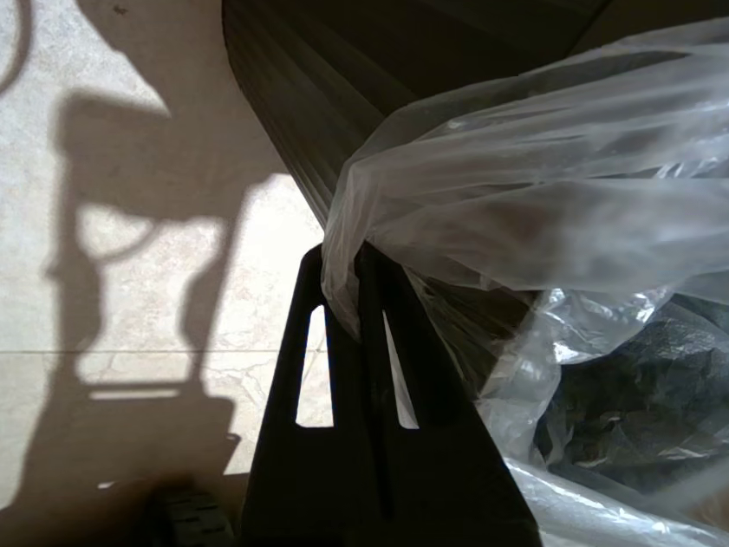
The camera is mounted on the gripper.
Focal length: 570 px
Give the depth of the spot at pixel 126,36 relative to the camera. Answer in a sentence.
Looking through the camera, the spot at pixel 126,36 is about 31.1 centimetres away.

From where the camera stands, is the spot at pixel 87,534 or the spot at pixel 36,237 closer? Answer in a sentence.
Comparing the spot at pixel 87,534 with the spot at pixel 36,237, the nearer to the camera is the spot at pixel 36,237.

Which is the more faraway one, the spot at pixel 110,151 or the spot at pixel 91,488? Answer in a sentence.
Of the two, the spot at pixel 110,151 and the spot at pixel 91,488, the farther is the spot at pixel 91,488.

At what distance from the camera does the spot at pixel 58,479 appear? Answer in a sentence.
The spot at pixel 58,479 lies at roughly 49.1 centimetres from the camera.

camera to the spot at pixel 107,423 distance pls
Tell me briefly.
The depth of the spot at pixel 107,423 is 47.7 centimetres.

